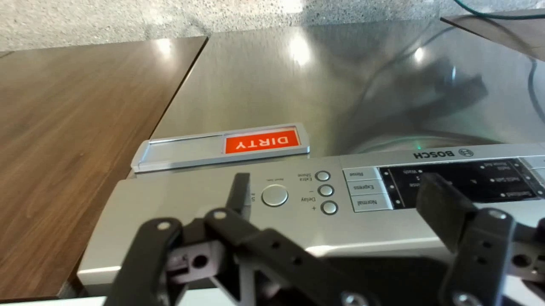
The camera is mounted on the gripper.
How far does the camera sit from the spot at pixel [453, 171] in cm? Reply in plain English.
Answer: It's about 25.8 centimetres away.
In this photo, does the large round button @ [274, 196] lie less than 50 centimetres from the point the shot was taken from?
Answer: yep
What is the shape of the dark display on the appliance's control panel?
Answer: An elongated rectangle
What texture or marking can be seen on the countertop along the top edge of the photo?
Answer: The countertop has a fine, speckled pattern in light and grey tones.
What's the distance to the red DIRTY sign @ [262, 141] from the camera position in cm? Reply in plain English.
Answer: About 32.5 centimetres.
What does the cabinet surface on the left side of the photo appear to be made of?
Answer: Wood or wood veneer
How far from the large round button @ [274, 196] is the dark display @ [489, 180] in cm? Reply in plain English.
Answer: About 17.0 centimetres, straight-line.
